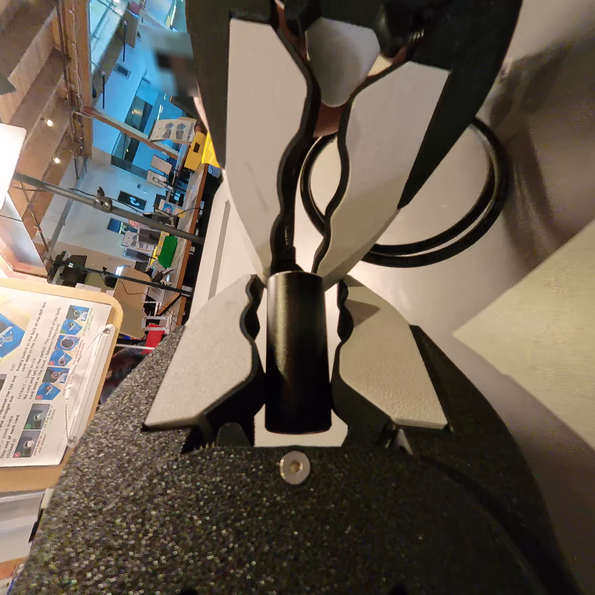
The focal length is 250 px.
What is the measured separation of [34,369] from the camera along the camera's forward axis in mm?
440

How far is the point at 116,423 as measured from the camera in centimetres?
6.1

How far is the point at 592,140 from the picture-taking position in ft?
0.37

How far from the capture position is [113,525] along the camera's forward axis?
0.139 feet

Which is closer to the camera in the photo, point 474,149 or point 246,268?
point 474,149

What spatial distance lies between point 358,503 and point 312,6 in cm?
12.5

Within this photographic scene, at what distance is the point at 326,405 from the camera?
82mm

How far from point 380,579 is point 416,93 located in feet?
0.38

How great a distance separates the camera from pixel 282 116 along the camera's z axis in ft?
0.27

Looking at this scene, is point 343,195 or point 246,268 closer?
point 343,195

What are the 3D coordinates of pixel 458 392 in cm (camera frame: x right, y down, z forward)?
(4.4, 2.6, 6.8)

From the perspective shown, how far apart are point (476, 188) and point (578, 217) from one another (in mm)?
51

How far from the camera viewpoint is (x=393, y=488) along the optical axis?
0.153 ft

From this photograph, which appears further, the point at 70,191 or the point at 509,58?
the point at 70,191

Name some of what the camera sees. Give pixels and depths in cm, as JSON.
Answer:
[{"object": "instruction sheet", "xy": [48, 370], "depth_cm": 44.8}, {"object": "black switch", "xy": [296, 350], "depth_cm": 8.2}]

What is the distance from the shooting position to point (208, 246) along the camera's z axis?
0.68 meters

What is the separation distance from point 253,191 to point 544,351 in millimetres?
140

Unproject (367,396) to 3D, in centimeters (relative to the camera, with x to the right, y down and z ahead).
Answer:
(1.9, 2.7, 6.7)
